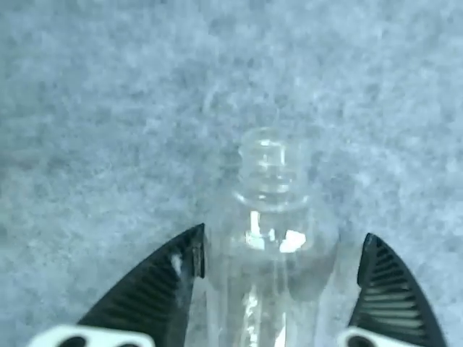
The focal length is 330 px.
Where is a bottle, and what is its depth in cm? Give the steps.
Pixel: (272, 235)
Edges: (206, 237), (338, 237)
Apparent size = 338 - 206 = 132 px
Real size ~ 4.8 cm
Depth = focal length * real size / apparent size = 330 * 4.8 / 132 = 12.0 cm
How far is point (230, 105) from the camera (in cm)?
10.6
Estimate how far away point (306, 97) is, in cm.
10.4
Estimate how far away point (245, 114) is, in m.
0.107
